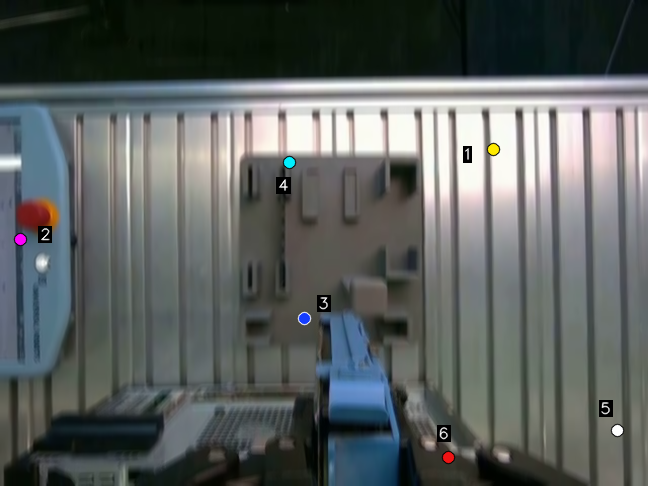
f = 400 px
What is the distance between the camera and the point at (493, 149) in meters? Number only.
0.466

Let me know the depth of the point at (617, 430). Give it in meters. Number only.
0.463

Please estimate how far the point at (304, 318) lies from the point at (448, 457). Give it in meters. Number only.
0.355

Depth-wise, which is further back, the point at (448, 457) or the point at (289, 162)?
point at (289, 162)

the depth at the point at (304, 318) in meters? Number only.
0.456

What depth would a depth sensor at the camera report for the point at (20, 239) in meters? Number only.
0.424

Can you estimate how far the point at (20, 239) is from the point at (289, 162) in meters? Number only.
0.301

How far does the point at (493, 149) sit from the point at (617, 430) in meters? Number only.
0.359

